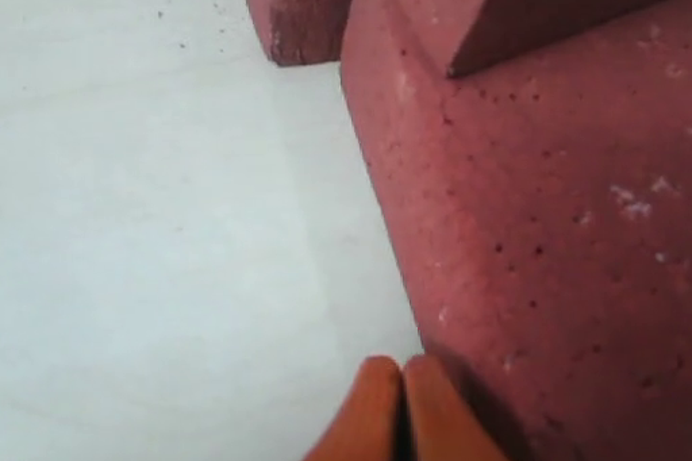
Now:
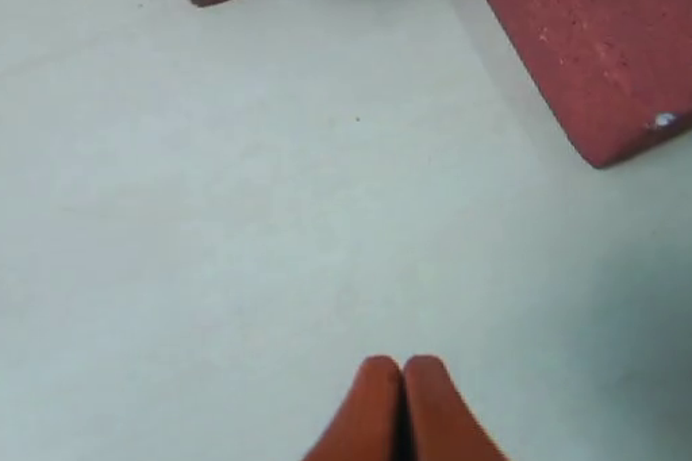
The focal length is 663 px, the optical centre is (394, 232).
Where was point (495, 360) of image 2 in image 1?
out of view
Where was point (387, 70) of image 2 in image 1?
hidden
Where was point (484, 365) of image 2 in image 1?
out of view
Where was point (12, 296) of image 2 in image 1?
out of view
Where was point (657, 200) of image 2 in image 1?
out of view
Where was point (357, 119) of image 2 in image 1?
hidden
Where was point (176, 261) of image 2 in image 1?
out of view
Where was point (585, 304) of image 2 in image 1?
out of view
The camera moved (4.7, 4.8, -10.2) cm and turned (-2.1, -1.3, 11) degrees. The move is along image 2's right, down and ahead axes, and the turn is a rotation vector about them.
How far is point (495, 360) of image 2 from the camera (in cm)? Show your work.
Same point in image 1: out of view, so can't triangulate
Estimated depth ≈ 23.9 cm
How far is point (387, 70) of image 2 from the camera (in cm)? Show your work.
Same point in image 1: hidden, so can't triangulate
Estimated depth ≈ 26.4 cm
